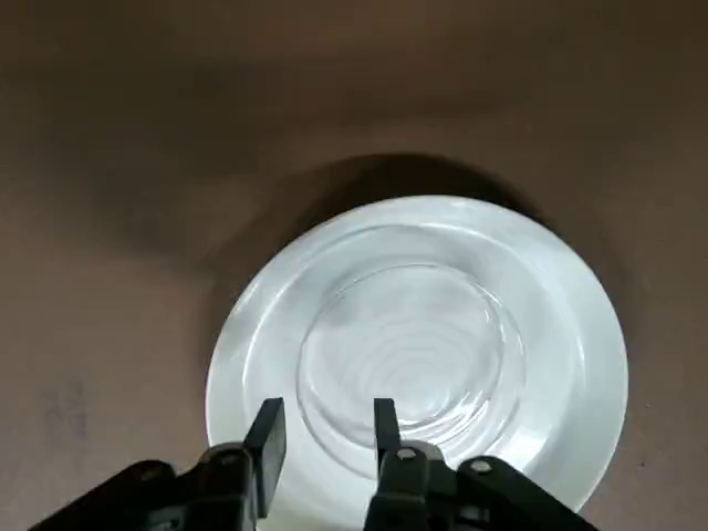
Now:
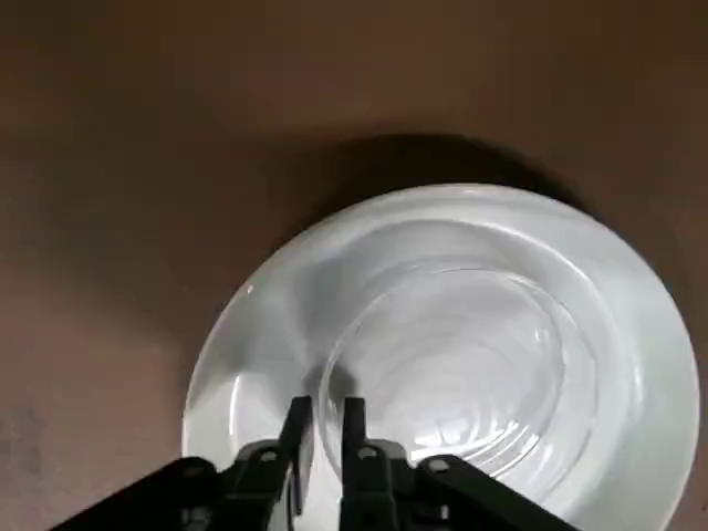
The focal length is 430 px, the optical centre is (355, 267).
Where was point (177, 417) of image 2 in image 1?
[191, 390]
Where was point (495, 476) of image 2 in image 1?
[450, 436]
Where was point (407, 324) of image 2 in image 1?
[374, 312]
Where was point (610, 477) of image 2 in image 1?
[544, 436]
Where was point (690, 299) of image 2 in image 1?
[606, 289]
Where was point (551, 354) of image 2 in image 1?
[492, 335]
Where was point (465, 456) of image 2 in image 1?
[424, 420]
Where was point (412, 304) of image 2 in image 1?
[377, 296]
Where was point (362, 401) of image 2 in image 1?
on the gripper
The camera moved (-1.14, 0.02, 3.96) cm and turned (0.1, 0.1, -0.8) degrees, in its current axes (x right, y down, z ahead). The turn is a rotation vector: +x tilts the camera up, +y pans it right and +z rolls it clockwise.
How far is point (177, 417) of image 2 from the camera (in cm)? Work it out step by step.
Same point in image 1: (191, 390)
Lens distortion: small
Without the rotation = (191, 390) rotated by (-0.1, -0.1, 0.8) degrees = (188, 389)
Shift in y = 389 - 417 = -28 px
Pixels from centre = 389 - 267 = 122 px
Depth = (focal length * move down - pixels from centre * move ahead) / shift = (430 * 0.02 - 122 * 3.96) / (-28) = (8.6 - 483.12) / (-28) = -474.52 / (-28) = 16.9 cm
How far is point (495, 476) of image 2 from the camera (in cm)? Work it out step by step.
Same point in image 1: (450, 436)
Lens distortion: small
Without the rotation = (450, 436) rotated by (-0.1, -0.1, 0.8) degrees = (447, 438)
Shift in x = 447 - 495 = -48 px
Pixels from centre = 447 - 355 = 92 px
Depth = (focal length * move right - pixels from centre * move ahead) / shift = (430 * (-1.14) - 92 * 3.96) / (-48) = (-490.2 - 364.32) / (-48) = -854.52 / (-48) = 17.8 cm
